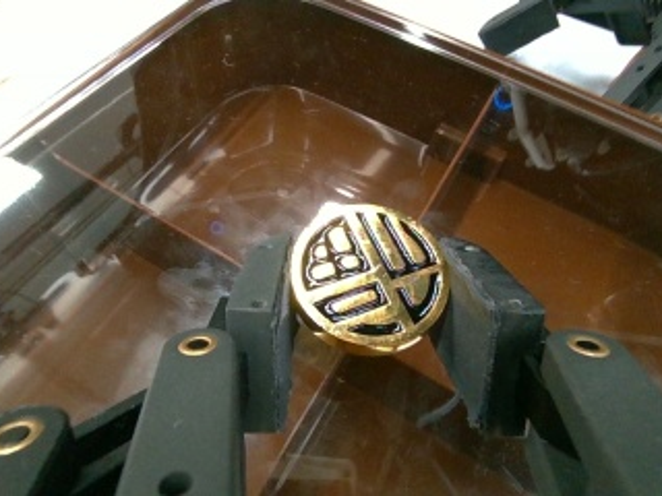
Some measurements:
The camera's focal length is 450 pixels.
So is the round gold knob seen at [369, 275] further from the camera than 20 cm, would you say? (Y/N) N
